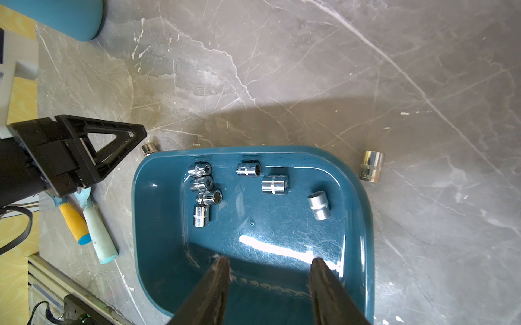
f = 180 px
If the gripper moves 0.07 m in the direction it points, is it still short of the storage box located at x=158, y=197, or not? yes
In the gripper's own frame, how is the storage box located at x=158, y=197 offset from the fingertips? left 0.136 m, then down 0.052 m, then forward 0.126 m
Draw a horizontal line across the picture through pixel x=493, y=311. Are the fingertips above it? yes
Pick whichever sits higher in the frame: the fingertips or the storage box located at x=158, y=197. the storage box located at x=158, y=197
